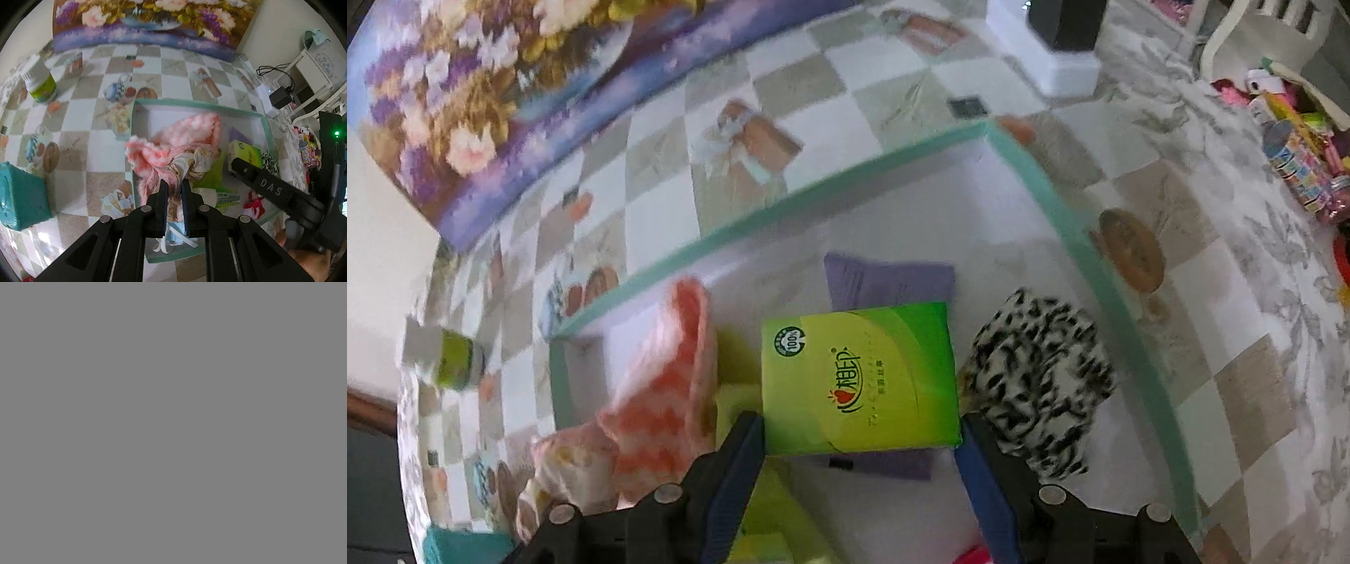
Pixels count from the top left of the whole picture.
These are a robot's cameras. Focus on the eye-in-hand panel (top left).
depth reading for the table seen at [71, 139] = 6.8 in.
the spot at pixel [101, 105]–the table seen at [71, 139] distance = 3.1 in.
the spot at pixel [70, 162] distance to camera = 6.4 in.
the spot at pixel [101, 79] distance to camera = 8.6 in.
